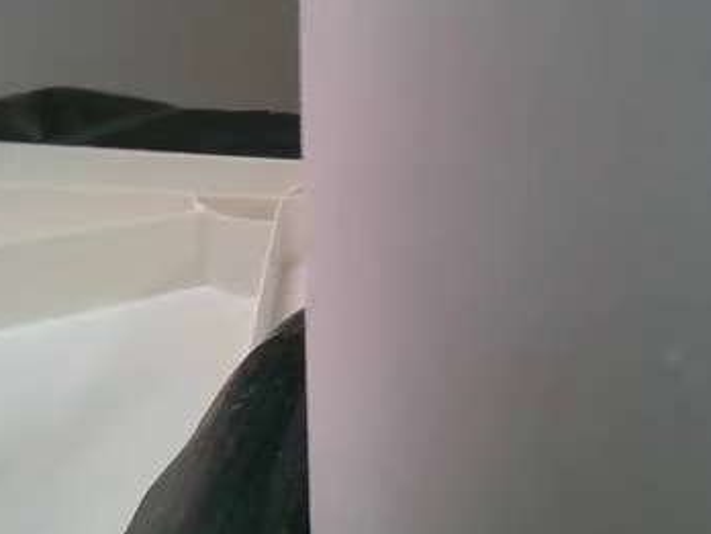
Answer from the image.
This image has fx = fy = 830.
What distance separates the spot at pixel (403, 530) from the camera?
~5.4 centimetres
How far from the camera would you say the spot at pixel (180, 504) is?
~6.5 centimetres
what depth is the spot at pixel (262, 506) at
~6.2 centimetres
